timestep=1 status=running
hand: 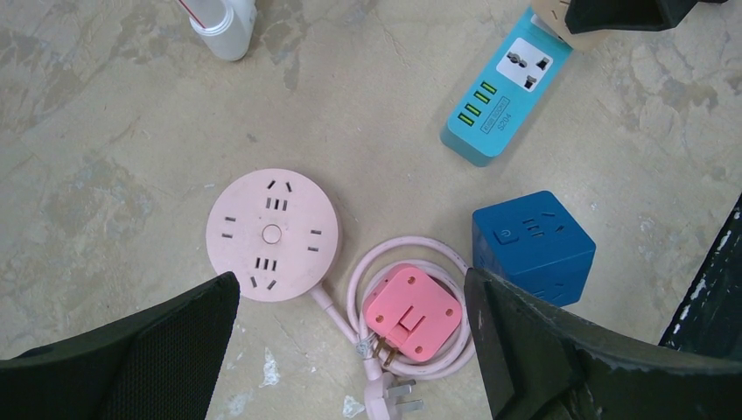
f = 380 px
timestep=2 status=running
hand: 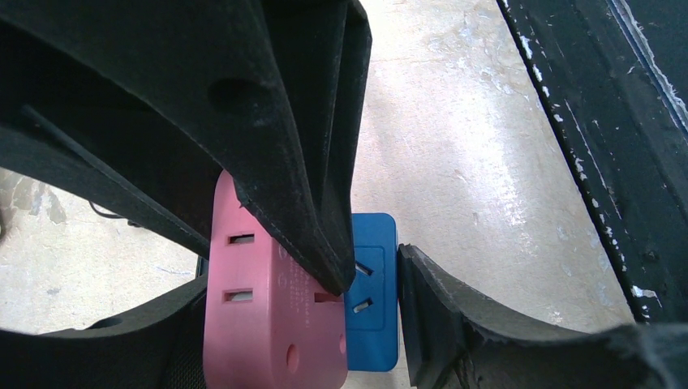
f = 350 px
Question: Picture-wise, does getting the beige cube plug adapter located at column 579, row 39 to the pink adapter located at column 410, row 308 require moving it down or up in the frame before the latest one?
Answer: Down.

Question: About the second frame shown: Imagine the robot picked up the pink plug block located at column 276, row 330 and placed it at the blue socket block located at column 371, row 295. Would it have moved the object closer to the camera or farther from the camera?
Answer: Farther.

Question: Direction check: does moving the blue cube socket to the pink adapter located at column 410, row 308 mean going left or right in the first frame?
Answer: Left.

